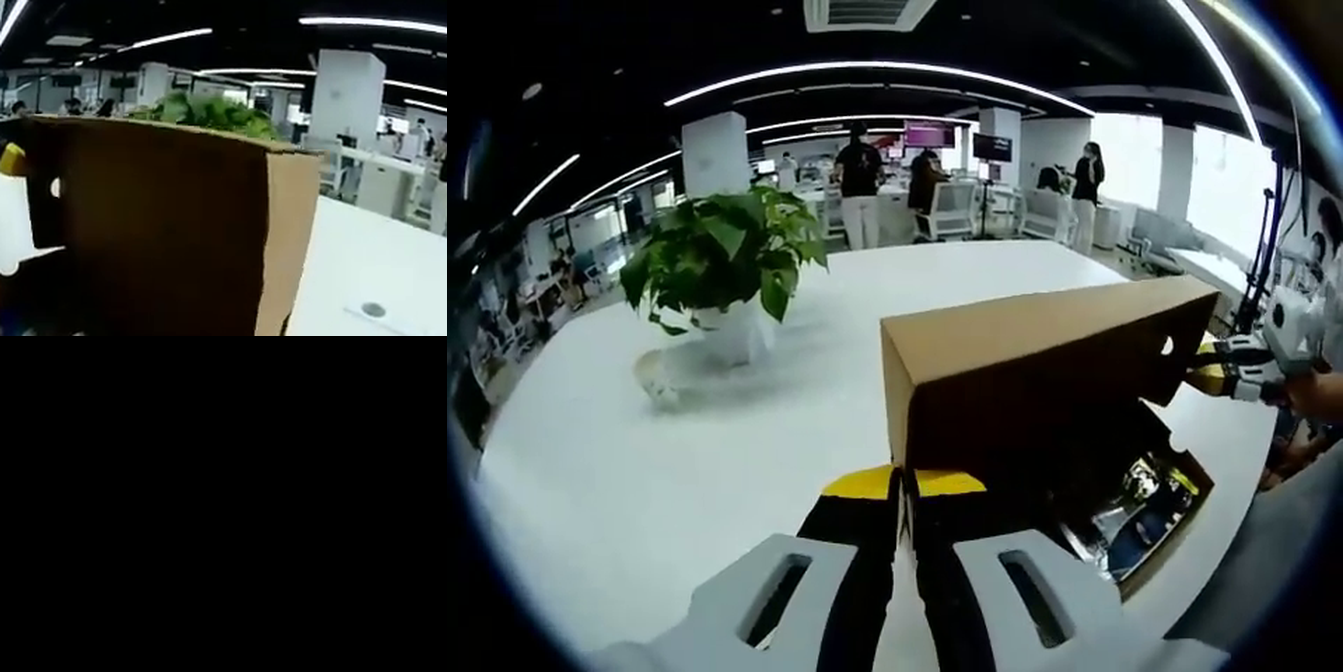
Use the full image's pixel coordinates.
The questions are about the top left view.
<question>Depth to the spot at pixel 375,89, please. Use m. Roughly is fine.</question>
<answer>5.20 meters</answer>
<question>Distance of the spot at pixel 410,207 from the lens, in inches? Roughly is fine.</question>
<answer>107 inches</answer>
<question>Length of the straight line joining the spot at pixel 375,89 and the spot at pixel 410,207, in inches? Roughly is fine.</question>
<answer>127 inches</answer>
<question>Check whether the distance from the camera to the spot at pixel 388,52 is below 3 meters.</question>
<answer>no</answer>
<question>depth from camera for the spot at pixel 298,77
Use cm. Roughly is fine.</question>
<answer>575 centimeters</answer>
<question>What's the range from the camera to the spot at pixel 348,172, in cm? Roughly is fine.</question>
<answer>324 centimeters</answer>
